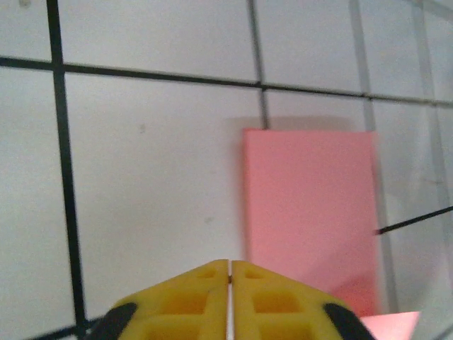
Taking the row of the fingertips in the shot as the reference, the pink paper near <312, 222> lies above it.
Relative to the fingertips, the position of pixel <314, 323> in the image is lower.
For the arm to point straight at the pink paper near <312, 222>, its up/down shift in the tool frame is 3 cm down.
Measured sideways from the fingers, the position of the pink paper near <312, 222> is 5 cm to the right.
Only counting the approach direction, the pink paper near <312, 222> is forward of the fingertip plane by 6 cm.
